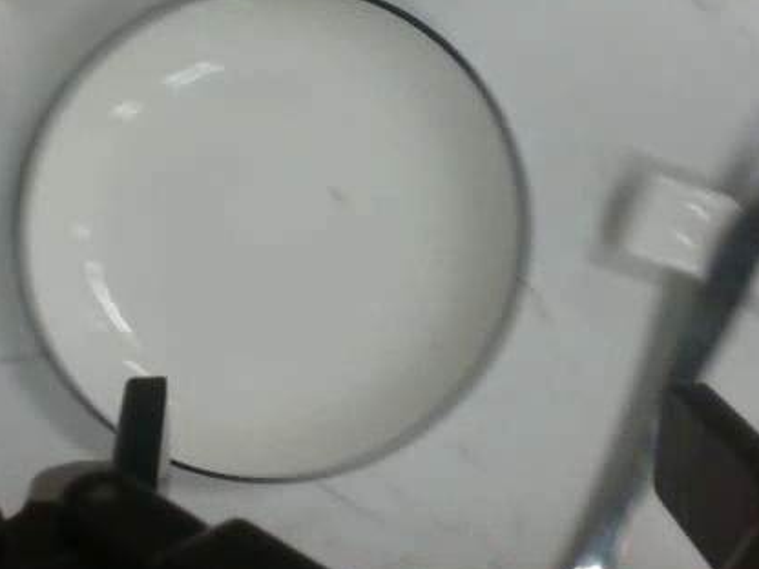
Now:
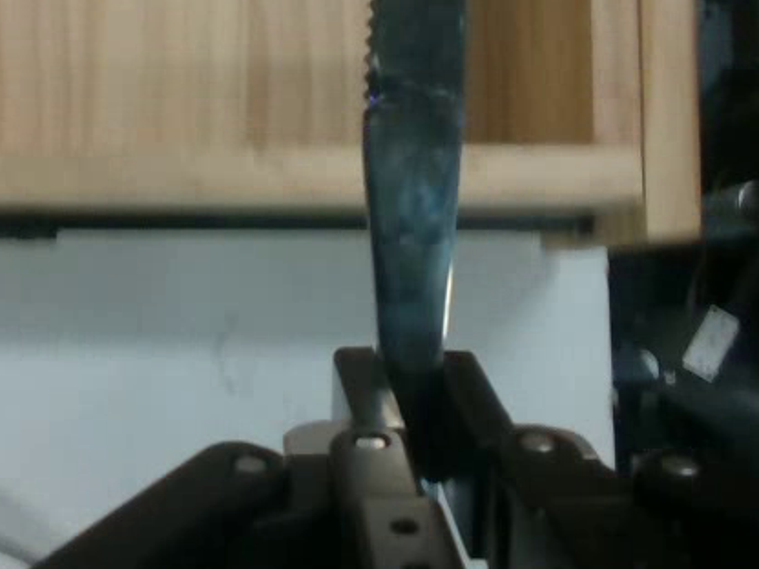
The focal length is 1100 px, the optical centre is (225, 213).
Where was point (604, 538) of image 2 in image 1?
on the gripper
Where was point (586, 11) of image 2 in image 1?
out of view
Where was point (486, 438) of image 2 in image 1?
on the gripper
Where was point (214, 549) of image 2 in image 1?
moved
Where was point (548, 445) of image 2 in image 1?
on the gripper
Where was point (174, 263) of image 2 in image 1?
out of view
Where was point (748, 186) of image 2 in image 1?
out of view
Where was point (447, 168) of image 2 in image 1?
moved
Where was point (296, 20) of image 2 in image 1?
out of view
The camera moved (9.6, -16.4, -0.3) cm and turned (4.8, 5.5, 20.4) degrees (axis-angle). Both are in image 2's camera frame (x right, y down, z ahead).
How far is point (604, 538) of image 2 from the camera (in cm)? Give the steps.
Match in image 1: it moves with the camera, so can't triangulate
Estimated depth ≈ 11.0 cm
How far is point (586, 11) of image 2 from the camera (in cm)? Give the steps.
Match in image 1: out of view, so can't triangulate
Estimated depth ≈ 35.4 cm
